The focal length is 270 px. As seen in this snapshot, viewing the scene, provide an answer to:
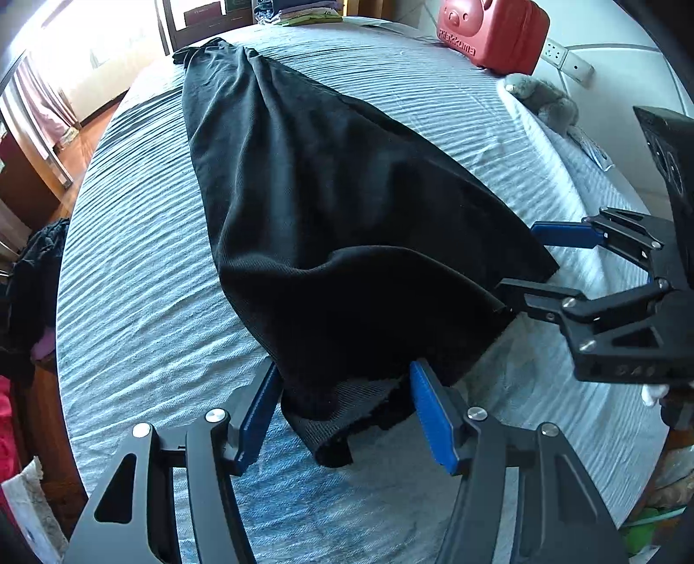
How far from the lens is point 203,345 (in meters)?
0.128

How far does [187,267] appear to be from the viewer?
0.146m

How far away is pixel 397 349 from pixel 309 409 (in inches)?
1.98

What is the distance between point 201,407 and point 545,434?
0.488 feet

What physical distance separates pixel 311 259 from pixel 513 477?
0.167 m

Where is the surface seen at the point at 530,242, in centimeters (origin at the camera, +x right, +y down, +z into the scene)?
(12.8, -3.7, 15.0)

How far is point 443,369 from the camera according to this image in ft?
0.411

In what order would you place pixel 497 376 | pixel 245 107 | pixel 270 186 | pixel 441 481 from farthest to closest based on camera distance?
pixel 245 107 > pixel 270 186 > pixel 497 376 > pixel 441 481

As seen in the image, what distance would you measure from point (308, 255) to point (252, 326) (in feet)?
0.147

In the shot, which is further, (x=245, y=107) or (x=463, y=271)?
(x=245, y=107)

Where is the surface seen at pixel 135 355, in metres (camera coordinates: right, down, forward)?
(-0.127, 0.036, 0.122)

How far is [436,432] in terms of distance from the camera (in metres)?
0.079

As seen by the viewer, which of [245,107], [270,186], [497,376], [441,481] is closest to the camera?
[441,481]

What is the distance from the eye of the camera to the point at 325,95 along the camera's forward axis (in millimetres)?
204

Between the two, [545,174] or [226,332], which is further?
[545,174]

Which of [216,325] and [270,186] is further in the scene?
[270,186]

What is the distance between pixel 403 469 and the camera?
0.353 feet

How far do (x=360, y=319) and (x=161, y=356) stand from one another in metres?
0.114

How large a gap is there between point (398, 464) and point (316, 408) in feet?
0.161

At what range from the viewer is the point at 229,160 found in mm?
173

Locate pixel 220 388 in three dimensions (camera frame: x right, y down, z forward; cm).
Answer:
(-6.3, 4.7, 12.0)

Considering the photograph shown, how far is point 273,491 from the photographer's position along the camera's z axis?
10.1 cm

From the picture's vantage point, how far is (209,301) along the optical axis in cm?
13.8
